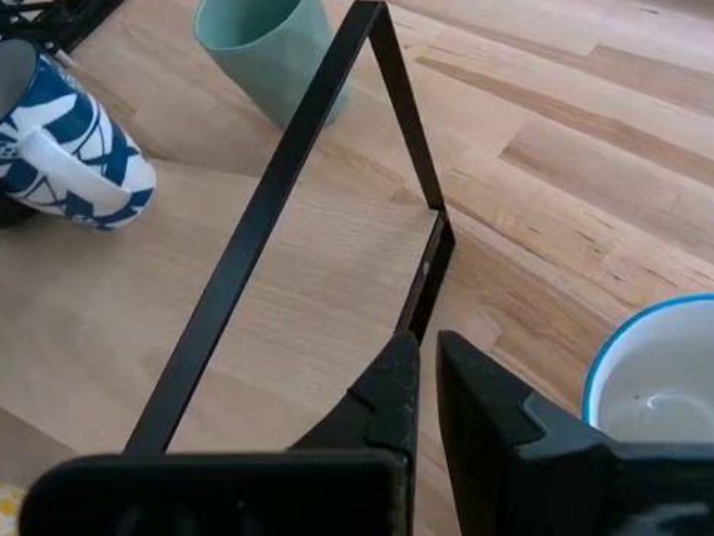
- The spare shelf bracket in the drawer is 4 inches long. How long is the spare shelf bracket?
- 4 inches
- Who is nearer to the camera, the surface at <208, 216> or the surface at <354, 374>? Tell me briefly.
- Closer: the surface at <354, 374>
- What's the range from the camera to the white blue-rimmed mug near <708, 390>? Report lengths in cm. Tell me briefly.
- Looks like 20.7 cm.
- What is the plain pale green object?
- Cup
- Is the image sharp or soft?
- Slightly soft
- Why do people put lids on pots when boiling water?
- A lid traps heat, so the water boils faster.
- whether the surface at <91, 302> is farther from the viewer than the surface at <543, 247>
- Yep.
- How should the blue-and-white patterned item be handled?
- Gently
